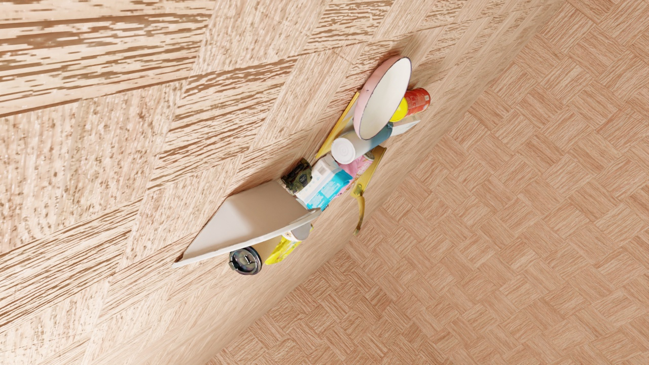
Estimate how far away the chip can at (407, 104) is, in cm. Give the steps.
Edge pixels: (390, 119), (430, 102)
True span parallel to the image plane ≈ 11.5 cm
Span in the image = √((430 - 390)² + (119 - 102)²) = 43 px
Focal length ≈ 470 px
Distance from the camera = focal length × true span / span in the image = 470 × 11.5 / 43 = 125.7 cm
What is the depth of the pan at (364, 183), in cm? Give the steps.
Edge pixels: (381, 146), (353, 233)
True span parallel to the image plane ≈ 28.9 cm
Span in the image = √((381 - 353)² + (233 - 146)²) = 91 px
Distance from the camera = focal length × true span / span in the image = 470 × 28.9 / 91 = 149.3 cm
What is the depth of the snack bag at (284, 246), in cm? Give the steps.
Edge pixels: (264, 263), (294, 234)
True span parallel to the image plane ≈ 12.3 cm
Span in the image = √((294 - 264)² + (263 - 234)²) = 42 px
Distance from the camera = focal length × true span / span in the image = 470 × 12.3 / 42 = 137.6 cm
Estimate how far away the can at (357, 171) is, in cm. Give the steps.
Edge pixels: (374, 158), (345, 189)
True span parallel to the image plane ≈ 13.1 cm
Span in the image = √((374 - 345)² + (189 - 158)²) = 42 px
Distance from the camera = focal length × true span / span in the image = 470 × 13.1 / 42 = 146.6 cm
